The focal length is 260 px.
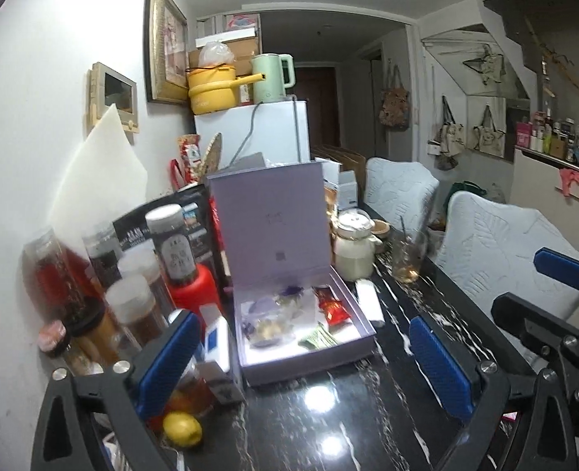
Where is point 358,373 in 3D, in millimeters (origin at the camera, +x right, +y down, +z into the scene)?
(110, 226, 362)

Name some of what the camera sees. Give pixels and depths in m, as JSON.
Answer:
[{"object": "red packet", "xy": [334, 309], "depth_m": 0.463}, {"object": "red canister", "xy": [192, 286], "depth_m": 0.376}, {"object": "green sachet", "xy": [319, 337], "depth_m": 0.431}, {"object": "open lilac box", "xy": [348, 353], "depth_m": 0.372}, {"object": "lemon", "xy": [183, 429], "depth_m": 0.244}]

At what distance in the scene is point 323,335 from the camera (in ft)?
1.428

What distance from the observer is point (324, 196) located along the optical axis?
0.513 meters

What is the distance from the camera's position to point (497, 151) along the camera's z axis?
1.797 metres

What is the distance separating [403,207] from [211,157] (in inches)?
25.91

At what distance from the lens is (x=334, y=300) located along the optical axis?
500 mm

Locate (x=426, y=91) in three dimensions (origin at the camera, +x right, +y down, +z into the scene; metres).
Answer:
(1.111, -1.193, 1.625)

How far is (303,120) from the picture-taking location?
1.077 meters

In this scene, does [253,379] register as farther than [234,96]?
No

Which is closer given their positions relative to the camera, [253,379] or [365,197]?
[253,379]

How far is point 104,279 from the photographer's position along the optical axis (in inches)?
12.02

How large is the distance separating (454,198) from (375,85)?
283.6 cm

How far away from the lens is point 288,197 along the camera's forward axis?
1.638 ft

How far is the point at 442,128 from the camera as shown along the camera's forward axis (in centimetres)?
172.8

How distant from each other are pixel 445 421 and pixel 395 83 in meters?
2.570

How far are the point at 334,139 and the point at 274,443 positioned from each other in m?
4.083

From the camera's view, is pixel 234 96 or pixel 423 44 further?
pixel 423 44
